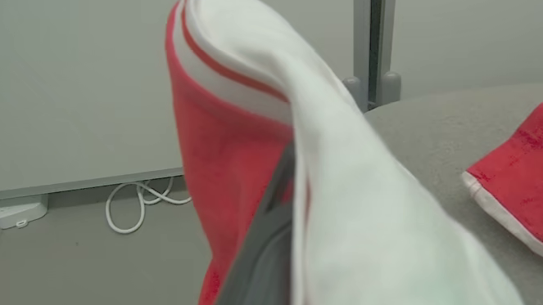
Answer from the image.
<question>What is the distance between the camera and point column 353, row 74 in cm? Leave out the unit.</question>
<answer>74</answer>
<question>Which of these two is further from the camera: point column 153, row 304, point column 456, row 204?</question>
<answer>point column 153, row 304</answer>
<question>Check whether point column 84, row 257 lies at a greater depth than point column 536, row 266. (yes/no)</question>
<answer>yes</answer>
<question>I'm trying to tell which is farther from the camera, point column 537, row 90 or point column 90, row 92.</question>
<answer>point column 90, row 92</answer>
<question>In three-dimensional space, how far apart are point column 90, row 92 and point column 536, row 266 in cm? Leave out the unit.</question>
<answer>72</answer>
